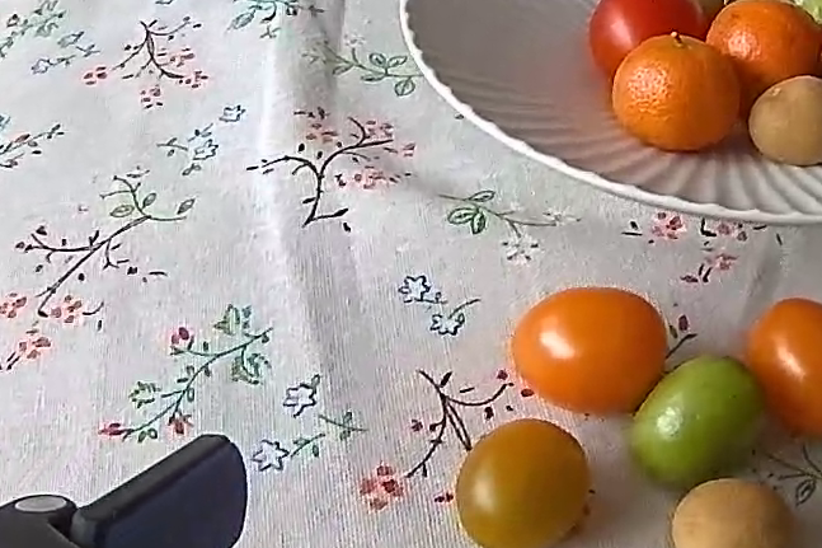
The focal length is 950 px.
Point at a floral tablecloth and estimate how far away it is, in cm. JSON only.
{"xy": [134, 253], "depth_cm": 26.4}
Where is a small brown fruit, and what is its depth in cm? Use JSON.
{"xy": [733, 533], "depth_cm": 18.6}
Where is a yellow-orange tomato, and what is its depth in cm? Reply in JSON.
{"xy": [521, 485], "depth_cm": 19.3}
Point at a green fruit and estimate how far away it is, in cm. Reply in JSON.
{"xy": [695, 421], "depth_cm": 20.5}
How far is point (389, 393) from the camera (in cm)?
23.3
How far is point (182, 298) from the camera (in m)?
0.253
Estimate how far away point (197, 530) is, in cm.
11.7
